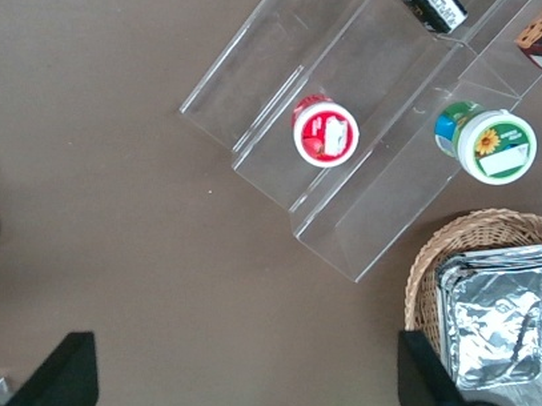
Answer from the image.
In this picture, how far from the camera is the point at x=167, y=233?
Roughly 0.642 m

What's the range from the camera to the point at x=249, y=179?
Roughly 0.611 m

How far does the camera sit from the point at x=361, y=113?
Roughly 0.596 m

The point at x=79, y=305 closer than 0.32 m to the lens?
No

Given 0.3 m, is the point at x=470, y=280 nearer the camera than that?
No

